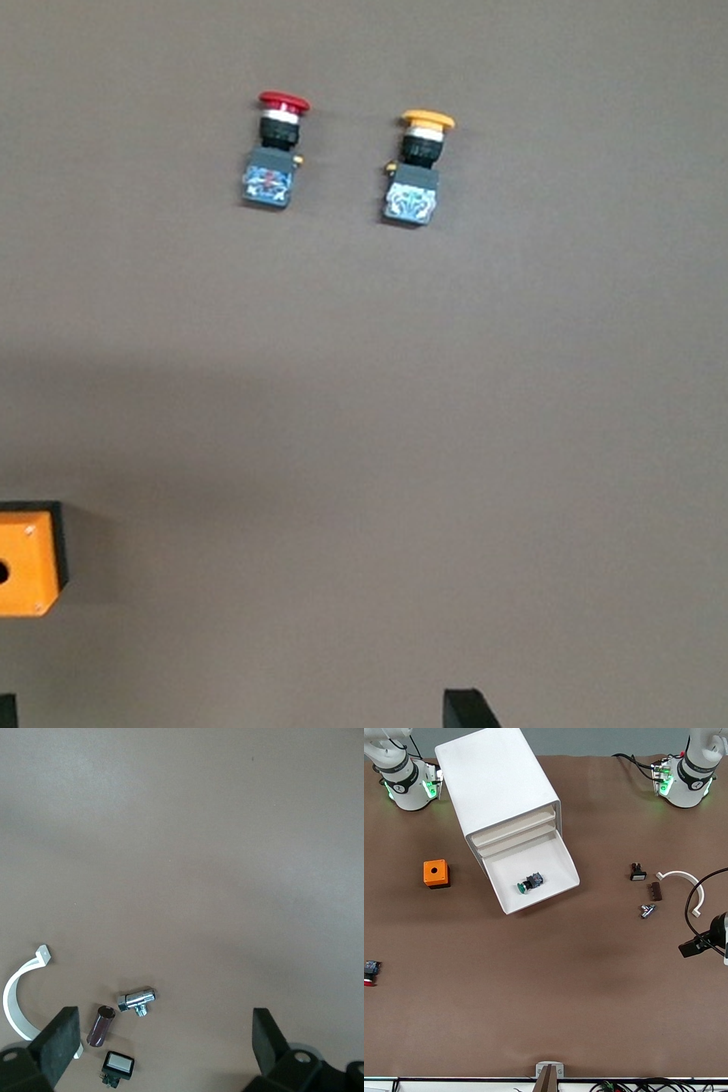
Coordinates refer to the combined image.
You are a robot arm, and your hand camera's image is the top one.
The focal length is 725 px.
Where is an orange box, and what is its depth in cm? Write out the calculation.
Pixel: (8, 561)
Opposite edges: (1, 508), (9, 616)
Size in the image = √((9 - 1)² + (616 - 508)²) = 108 px
Actual size ≈ 8.7 cm
Depth = focal length · actual size / size in the image = 725 · 8.7 / 108 = 58.4 cm
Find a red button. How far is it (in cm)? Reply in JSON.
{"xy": [275, 153], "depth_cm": 52.7}
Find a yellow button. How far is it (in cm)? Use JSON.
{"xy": [419, 168], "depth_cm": 52.8}
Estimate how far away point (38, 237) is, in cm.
57.5
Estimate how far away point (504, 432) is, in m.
0.60
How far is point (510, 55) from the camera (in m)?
0.53
